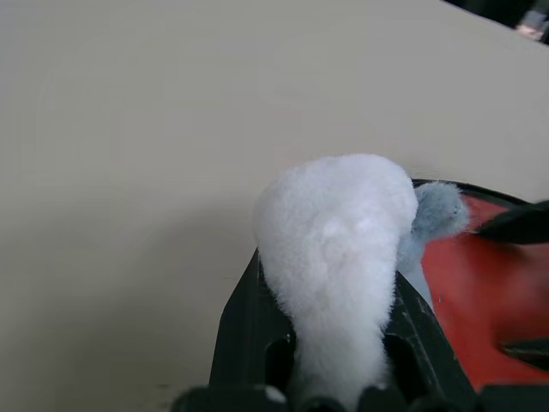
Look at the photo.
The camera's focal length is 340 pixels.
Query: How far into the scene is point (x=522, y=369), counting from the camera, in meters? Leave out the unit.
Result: 0.155
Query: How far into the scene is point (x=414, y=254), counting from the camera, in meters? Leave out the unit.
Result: 0.086
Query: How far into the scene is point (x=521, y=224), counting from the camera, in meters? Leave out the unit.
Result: 0.198
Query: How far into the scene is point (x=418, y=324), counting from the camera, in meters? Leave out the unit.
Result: 0.062
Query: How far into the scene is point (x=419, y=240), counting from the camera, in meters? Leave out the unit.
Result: 0.089
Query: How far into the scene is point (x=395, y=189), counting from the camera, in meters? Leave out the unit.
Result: 0.077
